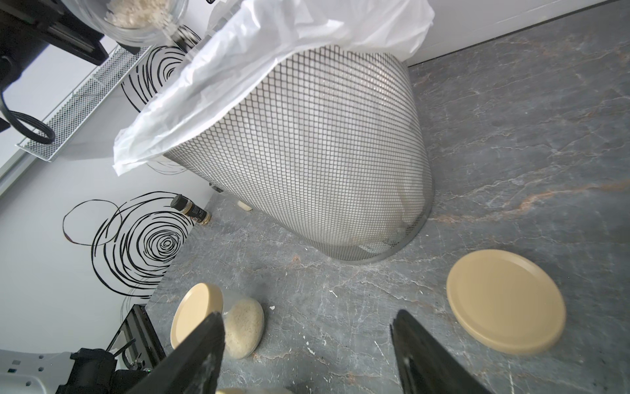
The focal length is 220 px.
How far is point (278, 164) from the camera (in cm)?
16.2
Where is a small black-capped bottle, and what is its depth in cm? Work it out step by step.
Position in the image: (191, 209)
Opposite edges: (173, 199), (209, 220)
Apparent size = sqrt((209 - 173)^2 + (220 - 199)^2) = 42 px
Real size ≈ 11.3 cm
Depth = focal length * real size / apparent size = 220 * 11.3 / 42 = 59.2 cm
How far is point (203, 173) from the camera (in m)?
0.184
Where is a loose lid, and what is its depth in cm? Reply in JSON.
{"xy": [504, 300], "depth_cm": 19.9}
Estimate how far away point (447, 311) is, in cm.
23.3
